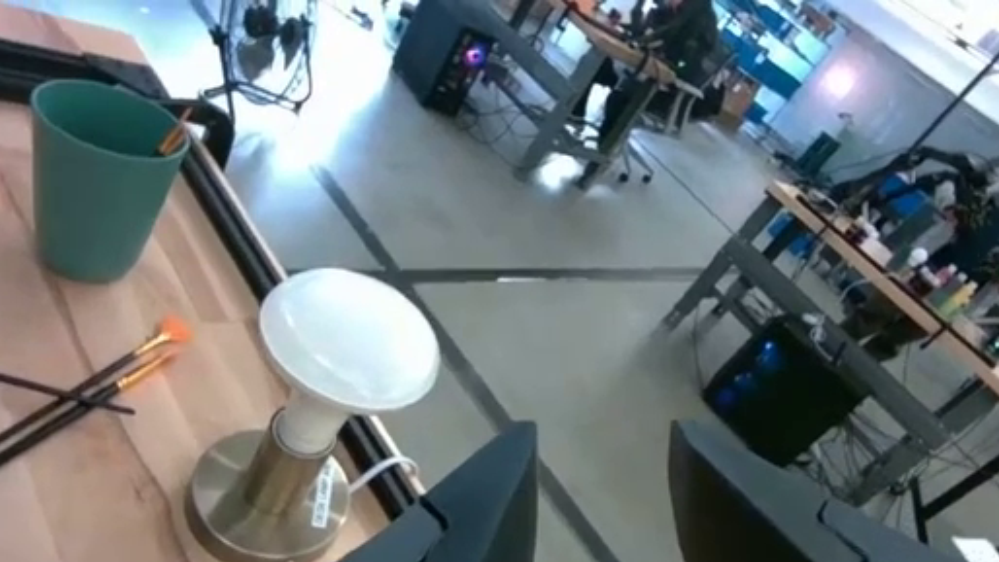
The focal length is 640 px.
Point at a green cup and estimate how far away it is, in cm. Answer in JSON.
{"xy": [103, 175], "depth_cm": 39.9}
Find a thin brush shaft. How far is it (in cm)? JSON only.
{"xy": [121, 362], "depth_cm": 42.7}
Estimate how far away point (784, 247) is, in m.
3.139
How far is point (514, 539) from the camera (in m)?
0.080
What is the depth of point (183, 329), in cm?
47.6
